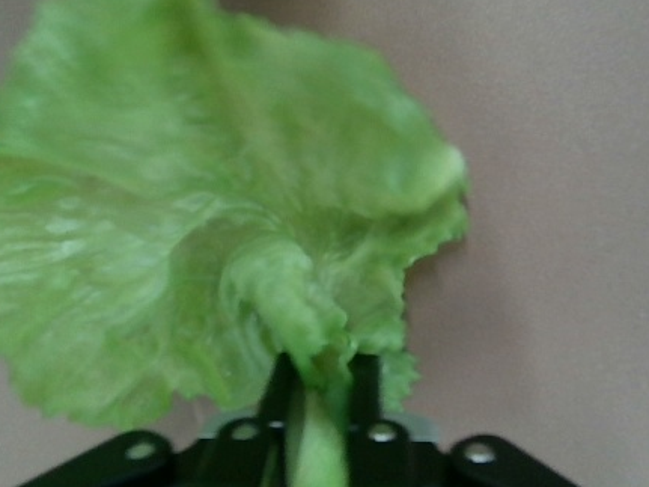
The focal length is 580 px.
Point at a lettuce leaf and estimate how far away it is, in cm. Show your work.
Pixel: (208, 213)
Opposite edges: (96, 425), (305, 33)
Span in pixels = sqrt((305 - 96)^2 + (425 - 33)^2) = 444 px
True span ≈ 11.8 cm
Distance from the camera = focal length * true span / span in pixels = 580 * 11.8 / 444 = 15.4 cm
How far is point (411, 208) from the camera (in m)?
0.151
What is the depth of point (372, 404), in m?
0.130
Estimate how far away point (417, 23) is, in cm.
17.0
